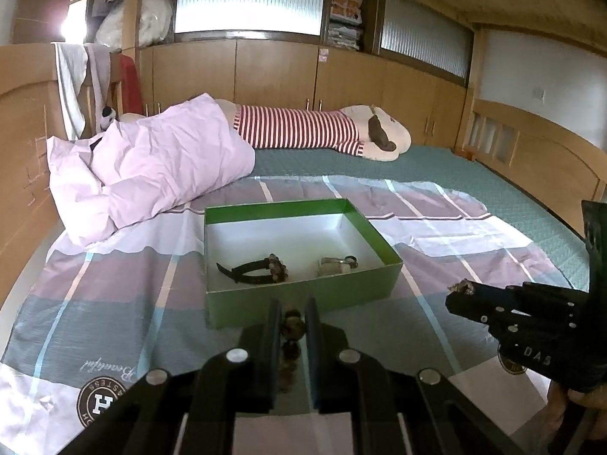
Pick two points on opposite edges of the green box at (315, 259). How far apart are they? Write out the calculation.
Physical size ≈ 30.2 cm
Edge pixels: (206, 268), (397, 253)
Size in pixels = √((397 − 206)² + (268 − 253)²) = 192 px
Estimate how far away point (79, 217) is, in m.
0.39
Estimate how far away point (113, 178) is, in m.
0.48
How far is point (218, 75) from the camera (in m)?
0.97
